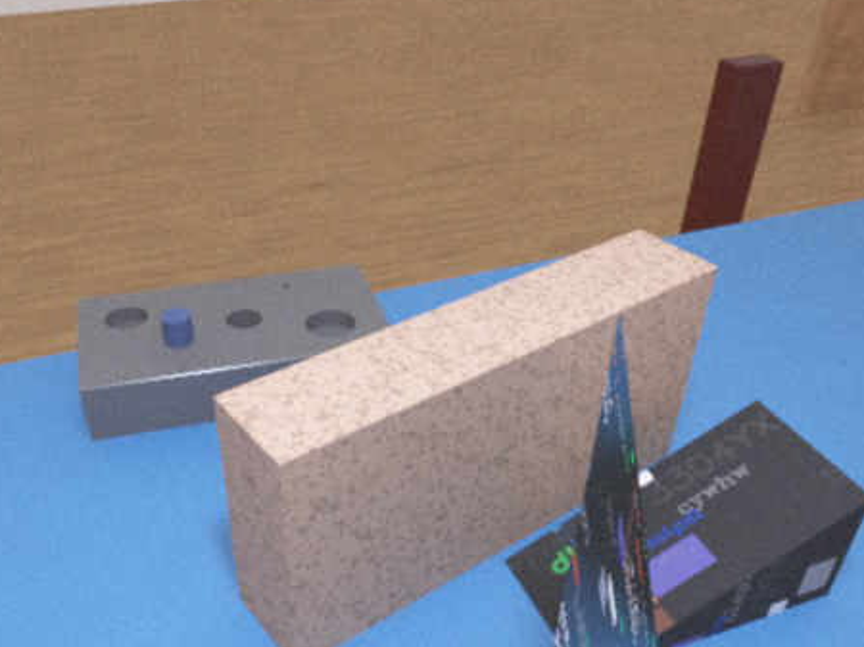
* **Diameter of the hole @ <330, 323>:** 30 millimeters
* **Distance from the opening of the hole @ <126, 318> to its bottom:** 10 millimeters
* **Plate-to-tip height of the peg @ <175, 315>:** 17 millimeters
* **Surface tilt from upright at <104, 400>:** 0 degrees
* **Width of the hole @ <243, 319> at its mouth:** 22 millimeters
